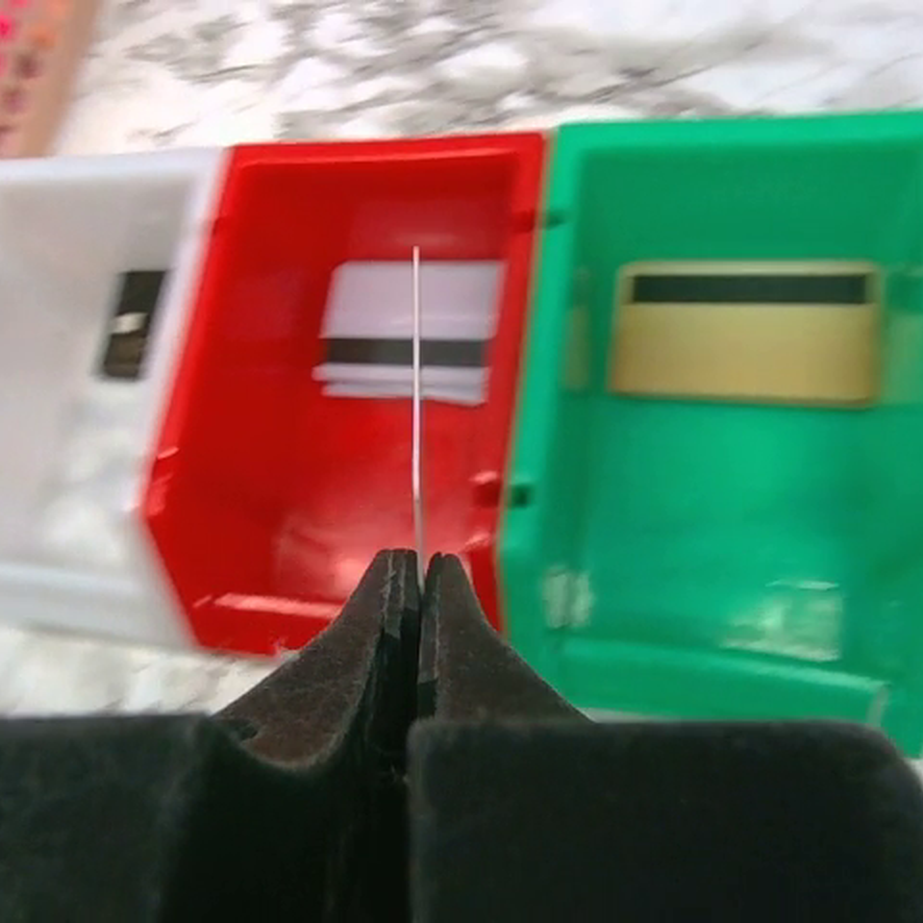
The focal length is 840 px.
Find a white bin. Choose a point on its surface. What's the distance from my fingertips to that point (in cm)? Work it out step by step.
Where the fingertips would meet: at (425, 572), depth ~ 14.9 cm
White bin: at (10, 479), depth ~ 36.0 cm
Ahead = object depth - fingertip depth = 36.0 - 14.9 = 21.1 cm
Right of the fingertips ~ -18.8 cm
Down from the fingertips ~ -1.3 cm
Straight-line distance = sqrt(ahead**2 + right**2 + down**2) = sqrt(21.1**2 + (-18.8)**2 + (-1.3)**2) = 28.3 cm
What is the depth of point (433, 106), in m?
0.382
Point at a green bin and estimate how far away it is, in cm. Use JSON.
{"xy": [741, 518], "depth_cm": 29.2}
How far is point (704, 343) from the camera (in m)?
0.306
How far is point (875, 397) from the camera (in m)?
0.285
